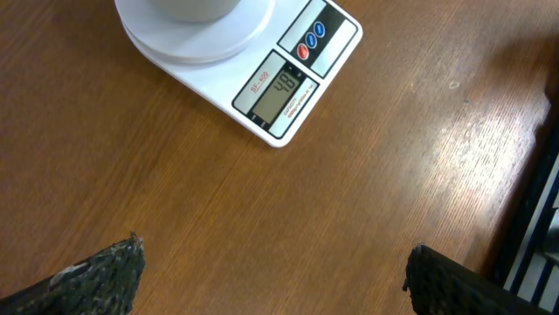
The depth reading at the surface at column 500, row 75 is 0.303 m.
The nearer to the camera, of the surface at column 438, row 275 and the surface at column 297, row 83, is the surface at column 438, row 275.
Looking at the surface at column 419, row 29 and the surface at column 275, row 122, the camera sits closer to the surface at column 275, row 122.
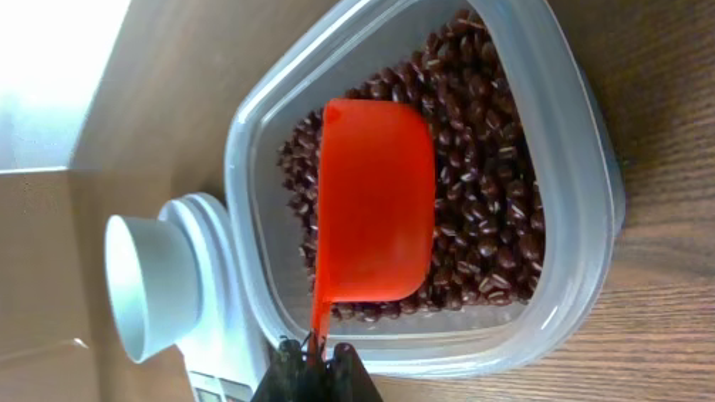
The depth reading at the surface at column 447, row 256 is 0.165 m.
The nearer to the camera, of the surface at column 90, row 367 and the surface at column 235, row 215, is the surface at column 235, row 215.
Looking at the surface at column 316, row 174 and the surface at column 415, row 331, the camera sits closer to the surface at column 415, row 331.
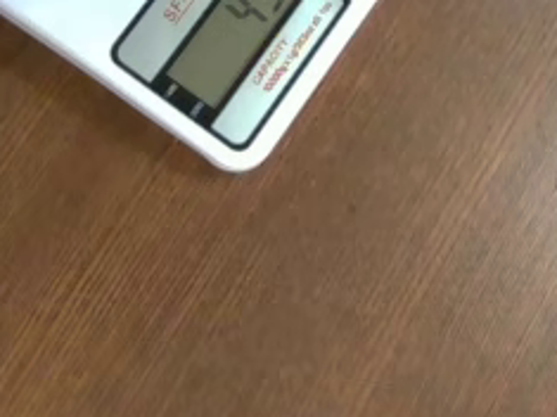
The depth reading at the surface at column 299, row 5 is 0.267 m.
